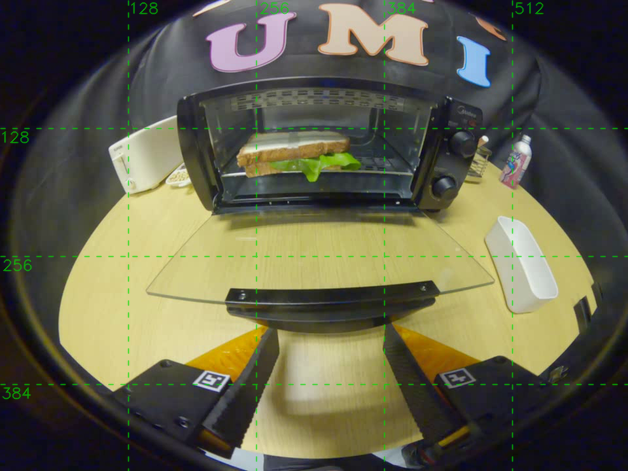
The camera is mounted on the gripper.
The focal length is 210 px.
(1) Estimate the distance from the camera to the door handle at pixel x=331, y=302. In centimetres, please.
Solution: 12.3 cm
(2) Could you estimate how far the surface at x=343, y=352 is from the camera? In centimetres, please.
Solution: 15.5 cm
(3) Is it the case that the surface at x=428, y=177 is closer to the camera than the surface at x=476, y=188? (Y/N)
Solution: Y
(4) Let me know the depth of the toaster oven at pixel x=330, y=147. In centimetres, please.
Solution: 20.1 cm
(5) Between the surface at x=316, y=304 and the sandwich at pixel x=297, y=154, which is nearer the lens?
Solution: the surface at x=316, y=304
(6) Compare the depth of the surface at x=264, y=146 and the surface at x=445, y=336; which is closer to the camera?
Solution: the surface at x=445, y=336
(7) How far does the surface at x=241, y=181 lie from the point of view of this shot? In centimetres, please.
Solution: 26.7 cm
